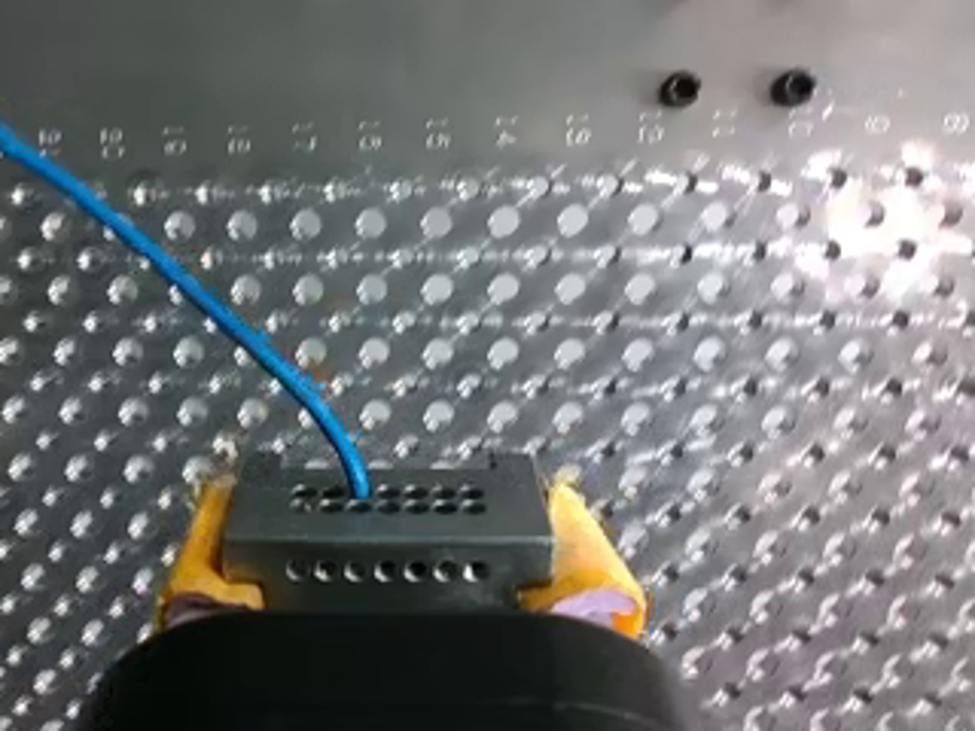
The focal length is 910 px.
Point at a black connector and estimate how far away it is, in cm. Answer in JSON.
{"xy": [394, 519], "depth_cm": 12.2}
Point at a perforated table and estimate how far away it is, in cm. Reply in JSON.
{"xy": [711, 379], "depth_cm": 27.3}
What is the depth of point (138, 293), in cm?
29.1
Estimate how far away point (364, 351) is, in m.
0.285
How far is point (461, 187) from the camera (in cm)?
27.0
